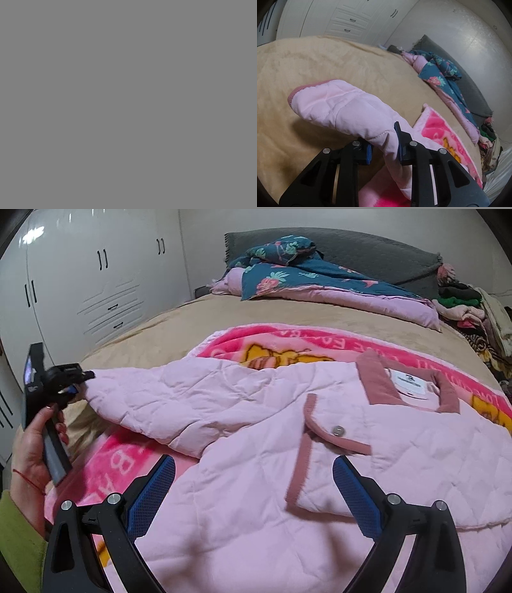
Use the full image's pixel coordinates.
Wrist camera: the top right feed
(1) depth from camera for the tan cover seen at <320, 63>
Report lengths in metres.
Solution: about 0.288 metres
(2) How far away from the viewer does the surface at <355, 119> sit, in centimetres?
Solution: about 7.4 centimetres
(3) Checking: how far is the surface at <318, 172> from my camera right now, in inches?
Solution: about 1.6 inches
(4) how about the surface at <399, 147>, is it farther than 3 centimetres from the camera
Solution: yes
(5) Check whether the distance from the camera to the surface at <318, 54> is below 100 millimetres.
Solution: no
